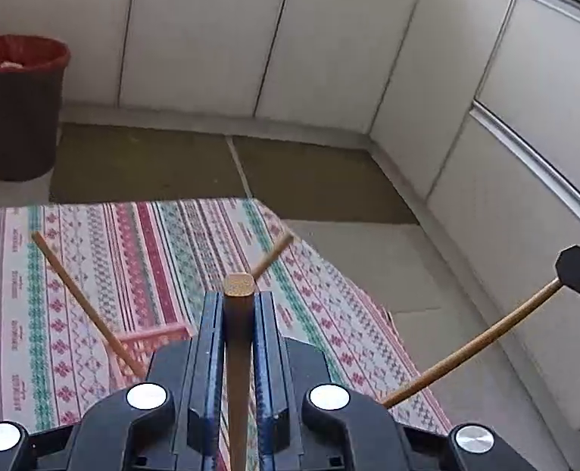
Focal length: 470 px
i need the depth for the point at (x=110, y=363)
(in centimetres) 44.3
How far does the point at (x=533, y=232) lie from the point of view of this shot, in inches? 35.8
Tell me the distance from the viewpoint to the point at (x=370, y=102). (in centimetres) 145.0
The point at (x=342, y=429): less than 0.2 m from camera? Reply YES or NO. YES
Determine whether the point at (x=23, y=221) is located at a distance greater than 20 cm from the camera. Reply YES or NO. YES
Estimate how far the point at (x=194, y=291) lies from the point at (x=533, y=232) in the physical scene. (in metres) 0.732
